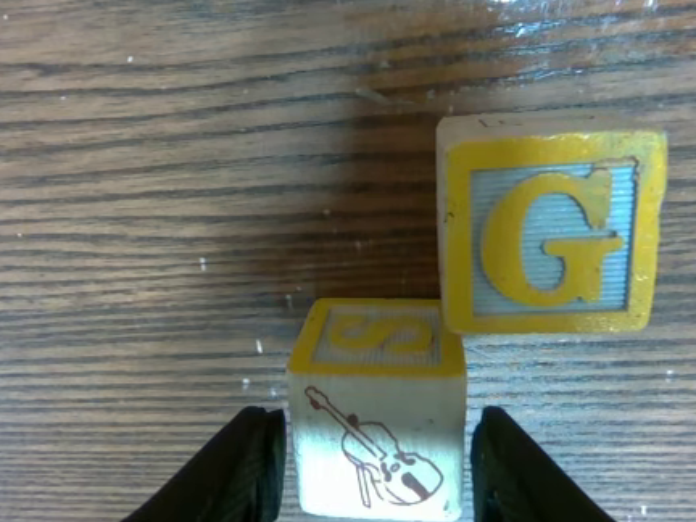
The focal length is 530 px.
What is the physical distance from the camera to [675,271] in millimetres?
102

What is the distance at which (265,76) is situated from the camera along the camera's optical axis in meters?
0.100

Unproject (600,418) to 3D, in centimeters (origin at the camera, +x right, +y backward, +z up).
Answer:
(5.6, -11.6, -3.5)

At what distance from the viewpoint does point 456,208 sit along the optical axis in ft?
0.240

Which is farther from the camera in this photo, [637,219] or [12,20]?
[12,20]

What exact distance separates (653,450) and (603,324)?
0.061 metres

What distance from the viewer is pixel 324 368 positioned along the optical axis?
0.089 meters

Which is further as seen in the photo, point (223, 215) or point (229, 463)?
point (223, 215)

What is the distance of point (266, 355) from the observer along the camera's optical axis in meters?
0.121

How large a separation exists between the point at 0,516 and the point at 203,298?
0.098 m

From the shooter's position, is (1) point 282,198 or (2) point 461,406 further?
(1) point 282,198

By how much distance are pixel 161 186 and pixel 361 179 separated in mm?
42

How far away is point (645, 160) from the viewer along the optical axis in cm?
6.8

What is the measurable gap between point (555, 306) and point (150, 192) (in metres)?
0.083

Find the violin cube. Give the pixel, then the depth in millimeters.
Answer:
(382, 469), 91 millimeters

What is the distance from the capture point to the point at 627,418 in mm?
115

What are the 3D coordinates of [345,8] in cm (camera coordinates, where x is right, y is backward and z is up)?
(0.0, -9.4, 4.6)

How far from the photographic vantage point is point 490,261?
7.5cm
